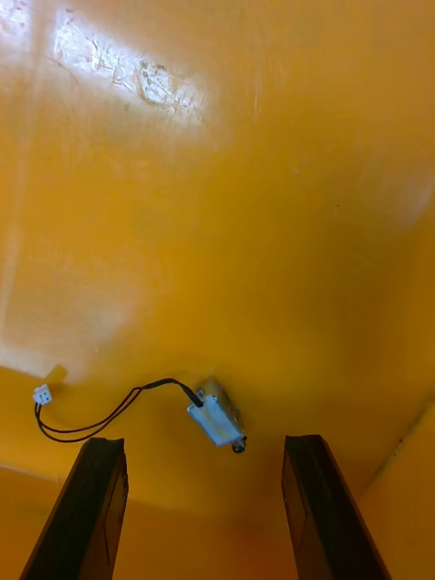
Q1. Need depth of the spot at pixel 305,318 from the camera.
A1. 116 mm

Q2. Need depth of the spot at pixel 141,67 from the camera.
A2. 91 mm

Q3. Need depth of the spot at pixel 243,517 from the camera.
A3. 152 mm

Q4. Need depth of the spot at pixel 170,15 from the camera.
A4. 87 mm

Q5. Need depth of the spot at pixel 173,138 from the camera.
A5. 97 mm

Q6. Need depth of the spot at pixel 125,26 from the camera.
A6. 88 mm

